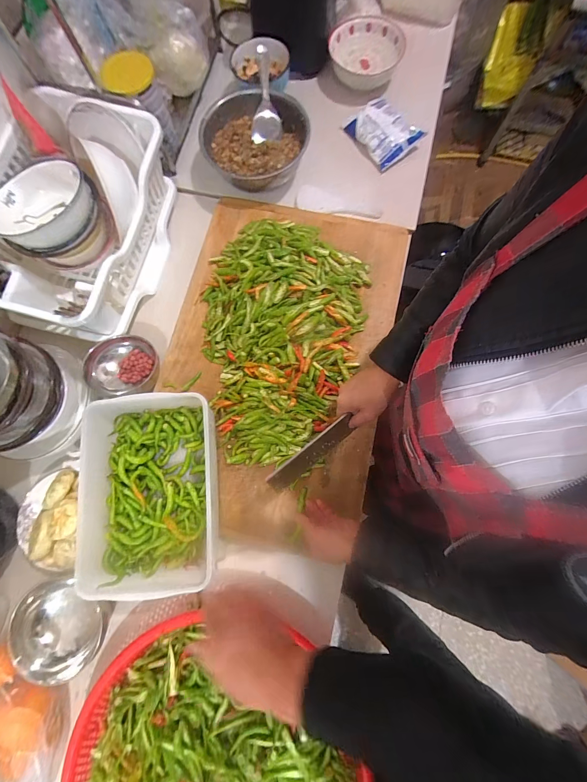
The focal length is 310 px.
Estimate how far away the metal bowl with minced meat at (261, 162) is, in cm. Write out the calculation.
Endpoints: (198, 139), (309, 139)
True size ≈ 24.7 cm
Apparent size = 309 - 198 = 111 px
Depth = focal length · true size / apparent size = 310 · 24.7 / 111 = 69.0 cm
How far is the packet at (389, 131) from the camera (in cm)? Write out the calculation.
Endpoints: (361, 109), (406, 156)
True size ≈ 14.9 cm
Apparent size = √((406 - 361)² + (156 - 109)²) = 65 px
Depth = focal length · true size / apparent size = 310 · 14.9 / 65 = 71.1 cm
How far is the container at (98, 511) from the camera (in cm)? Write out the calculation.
Endpoints: (145, 394), (145, 601)
True size ≈ 36.1 cm
Apparent size = 601 - 394 = 207 px
Depth = focal length · true size / apparent size = 310 · 36.1 / 207 = 54.1 cm
